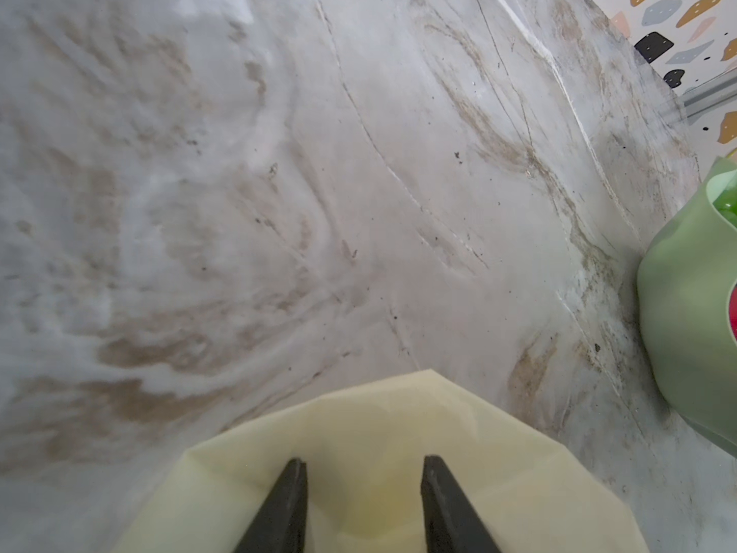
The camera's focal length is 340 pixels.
Operator: Does the spot at (x=421, y=93) fall at a range of less than 100 mm from the camera? Answer yes or no.
Robot: no
Operator: Say the depth of the spot at (x=289, y=122).
Robot: ~119 mm
Operator: For this photo, is the spot at (x=676, y=135) or the spot at (x=333, y=311) closer to the camera?
Robot: the spot at (x=333, y=311)
Operator: What is the true 3D distance from the spot at (x=333, y=311) to the spot at (x=421, y=93)?
Robot: ~111 mm
